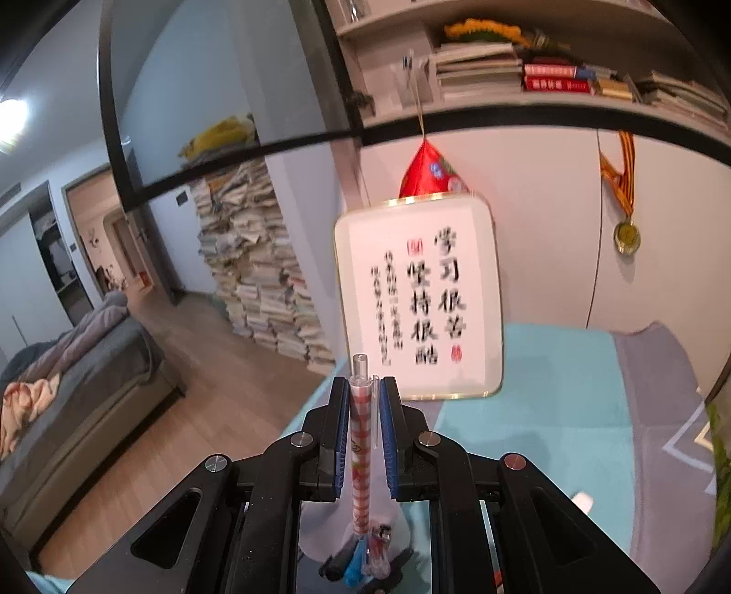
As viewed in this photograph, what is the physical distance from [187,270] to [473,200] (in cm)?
295.8

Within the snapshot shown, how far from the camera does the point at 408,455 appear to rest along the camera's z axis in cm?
7.2

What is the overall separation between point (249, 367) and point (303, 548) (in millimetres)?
1302

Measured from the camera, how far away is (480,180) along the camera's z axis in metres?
0.478

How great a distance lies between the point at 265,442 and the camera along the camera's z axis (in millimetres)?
958

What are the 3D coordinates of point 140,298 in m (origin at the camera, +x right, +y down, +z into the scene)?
(-3.681, -0.213, 3.576)

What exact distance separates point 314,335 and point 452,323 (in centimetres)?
88.1

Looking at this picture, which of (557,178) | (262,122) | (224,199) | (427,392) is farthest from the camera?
(224,199)

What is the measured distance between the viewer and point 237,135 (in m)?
1.059

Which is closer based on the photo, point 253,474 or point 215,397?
point 253,474

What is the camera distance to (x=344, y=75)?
1.581 feet

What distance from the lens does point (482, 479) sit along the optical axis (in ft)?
0.211

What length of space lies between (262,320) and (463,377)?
122.1cm

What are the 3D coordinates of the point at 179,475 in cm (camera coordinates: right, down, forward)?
(-75.8, 68.0, 83.3)

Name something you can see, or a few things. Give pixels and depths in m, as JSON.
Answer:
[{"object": "pen", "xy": [359, 438], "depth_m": 0.112}]

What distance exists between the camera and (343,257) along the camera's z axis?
348 mm

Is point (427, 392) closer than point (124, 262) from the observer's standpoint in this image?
Yes

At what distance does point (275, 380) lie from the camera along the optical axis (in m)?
1.252
